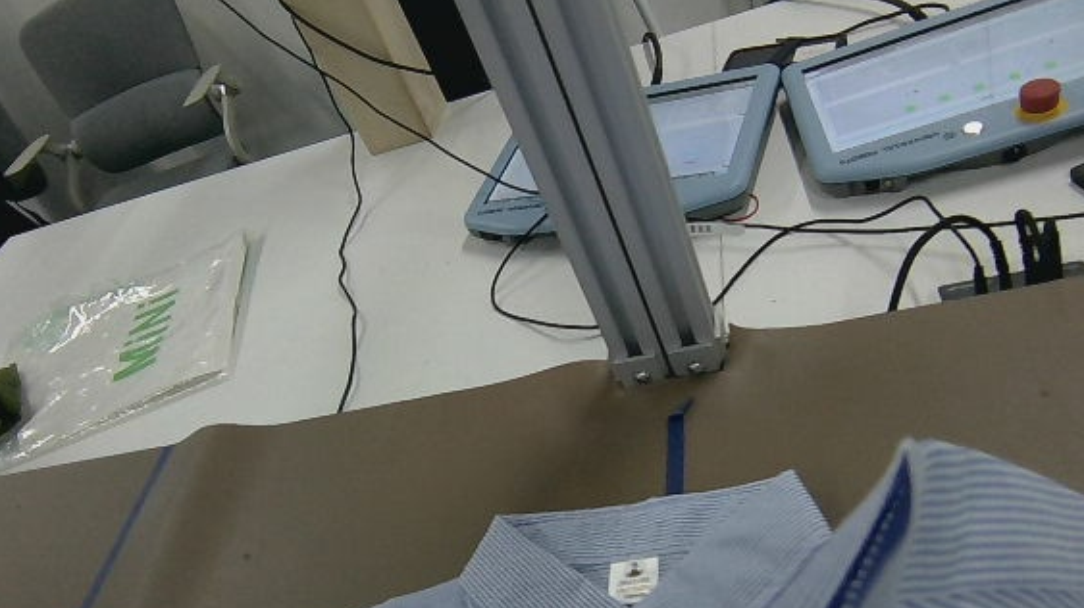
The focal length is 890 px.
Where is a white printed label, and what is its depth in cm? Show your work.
Location: (632, 578)
Edge pixels: (609, 580), (657, 580)
Size in pixels = 657 − 609 = 48 px
Physical size ≈ 2.4 cm
Distance from the camera = focal length × physical size / size in pixels = 890 × 2.4 / 48 = 44.5 cm
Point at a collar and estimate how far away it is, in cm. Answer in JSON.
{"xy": [748, 537], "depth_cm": 43.4}
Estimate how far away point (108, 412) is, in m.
0.957
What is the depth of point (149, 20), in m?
2.197
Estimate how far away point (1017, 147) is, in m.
0.702
